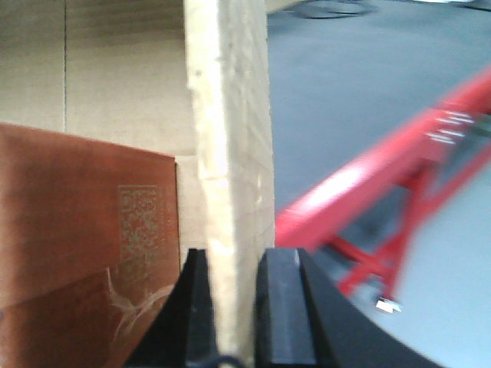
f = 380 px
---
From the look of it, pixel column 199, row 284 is 9.1 cm from the camera.
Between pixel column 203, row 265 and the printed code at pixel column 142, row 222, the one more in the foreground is pixel column 203, row 265.
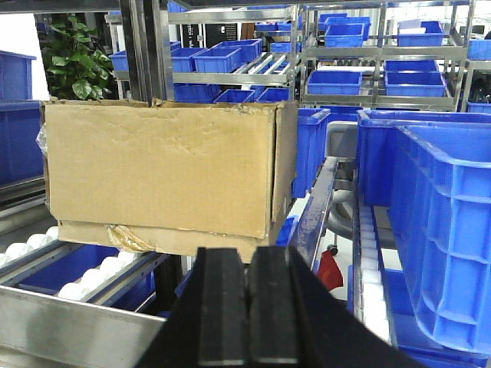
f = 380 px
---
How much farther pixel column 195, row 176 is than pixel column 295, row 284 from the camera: 35.6 cm.
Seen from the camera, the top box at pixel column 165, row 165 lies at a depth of 45.8 cm.
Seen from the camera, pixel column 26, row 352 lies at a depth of 36.2 cm.
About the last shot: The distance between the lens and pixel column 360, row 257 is 50.0 cm.
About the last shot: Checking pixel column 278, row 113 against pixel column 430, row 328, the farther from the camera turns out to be pixel column 278, row 113.
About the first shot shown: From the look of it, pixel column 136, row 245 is 21.1 cm from the camera.
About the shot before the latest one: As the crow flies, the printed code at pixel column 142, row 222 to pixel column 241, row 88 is 14.2 cm.
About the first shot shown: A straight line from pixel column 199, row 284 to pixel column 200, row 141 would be 3.5 cm long.
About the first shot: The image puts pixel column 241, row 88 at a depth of 9.8 cm.
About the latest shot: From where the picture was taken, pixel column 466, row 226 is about 30.5 cm away.
